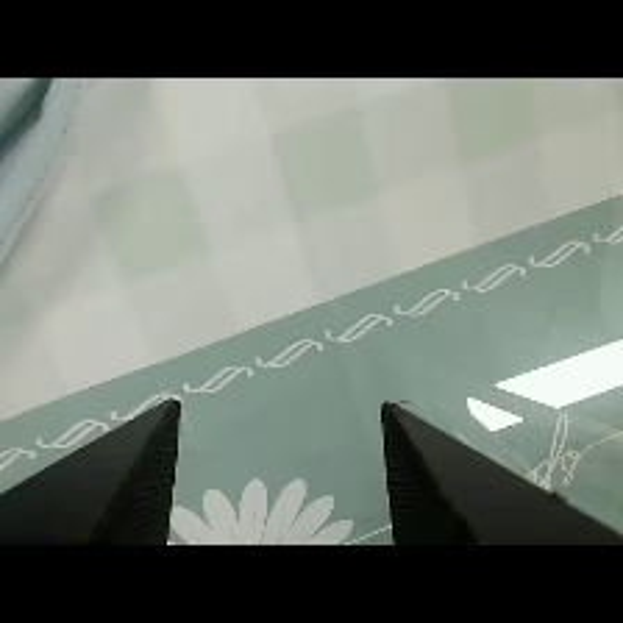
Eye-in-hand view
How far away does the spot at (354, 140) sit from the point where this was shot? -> Close to 29.2 centimetres.
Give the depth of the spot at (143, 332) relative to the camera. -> It's about 29.8 centimetres away.
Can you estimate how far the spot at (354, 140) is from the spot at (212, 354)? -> About 11.5 centimetres.
